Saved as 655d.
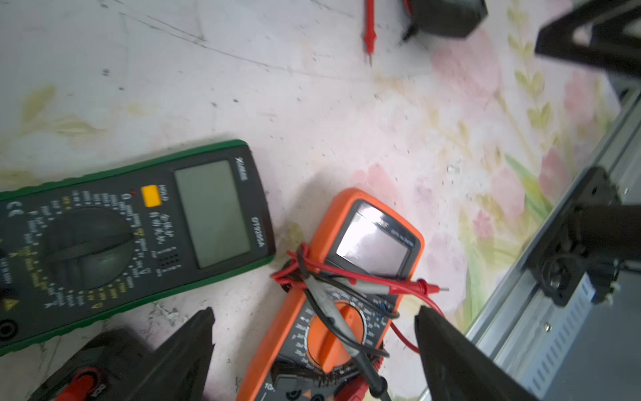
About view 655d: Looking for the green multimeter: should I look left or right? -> Left.
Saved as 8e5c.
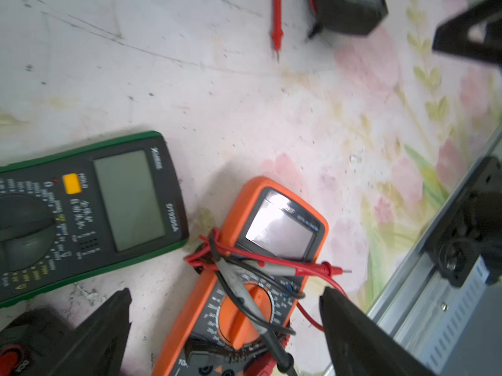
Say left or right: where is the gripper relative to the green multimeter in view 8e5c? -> Right.
